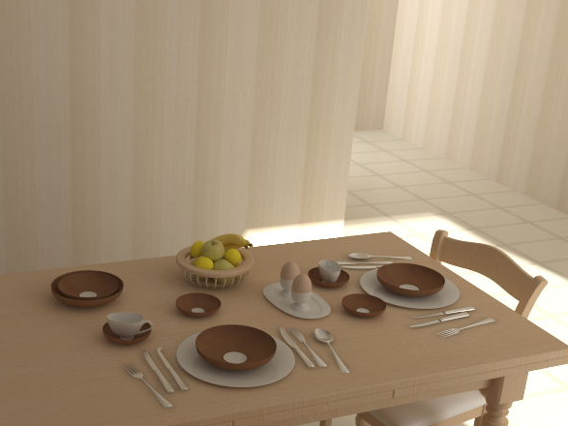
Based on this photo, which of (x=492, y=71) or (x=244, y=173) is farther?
(x=492, y=71)

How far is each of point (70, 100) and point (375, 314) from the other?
2083 millimetres

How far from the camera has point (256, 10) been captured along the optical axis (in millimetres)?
4155

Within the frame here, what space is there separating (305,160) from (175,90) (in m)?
0.84

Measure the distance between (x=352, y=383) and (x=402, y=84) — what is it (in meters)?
5.68

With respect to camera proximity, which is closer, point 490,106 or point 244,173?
point 244,173

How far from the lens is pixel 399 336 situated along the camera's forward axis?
2345 millimetres

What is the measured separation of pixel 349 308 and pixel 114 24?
203 centimetres

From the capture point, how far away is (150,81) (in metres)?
4.03

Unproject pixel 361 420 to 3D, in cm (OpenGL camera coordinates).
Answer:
(28, -76, -317)

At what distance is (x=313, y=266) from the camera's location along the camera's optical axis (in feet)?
9.03

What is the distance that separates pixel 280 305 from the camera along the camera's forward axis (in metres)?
2.45

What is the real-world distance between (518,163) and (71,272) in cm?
449

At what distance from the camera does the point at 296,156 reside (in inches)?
178

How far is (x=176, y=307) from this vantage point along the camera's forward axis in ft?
7.88

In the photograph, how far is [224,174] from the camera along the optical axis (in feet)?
14.4

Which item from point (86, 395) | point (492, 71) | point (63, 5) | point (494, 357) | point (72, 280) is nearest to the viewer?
point (86, 395)

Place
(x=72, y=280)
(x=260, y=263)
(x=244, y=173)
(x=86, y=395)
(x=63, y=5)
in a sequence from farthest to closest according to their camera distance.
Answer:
(x=244, y=173) > (x=63, y=5) > (x=260, y=263) > (x=72, y=280) > (x=86, y=395)

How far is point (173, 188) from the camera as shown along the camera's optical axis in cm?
427

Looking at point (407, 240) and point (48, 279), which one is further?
point (407, 240)

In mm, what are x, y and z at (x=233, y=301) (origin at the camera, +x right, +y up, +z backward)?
(-145, -255, -2465)

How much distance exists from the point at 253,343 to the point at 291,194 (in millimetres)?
2428

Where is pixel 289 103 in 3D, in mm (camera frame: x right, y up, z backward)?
(27, 559, -4406)
